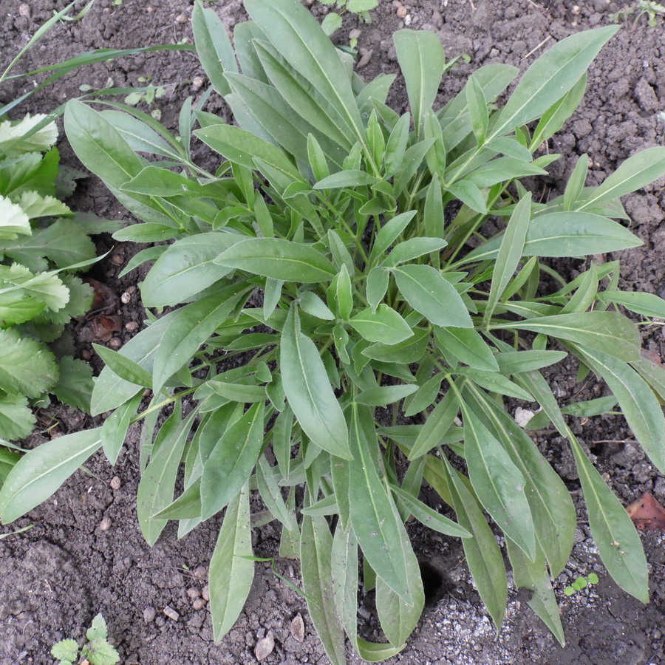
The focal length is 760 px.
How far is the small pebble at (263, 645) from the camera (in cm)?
66.8
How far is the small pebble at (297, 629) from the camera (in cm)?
67.4
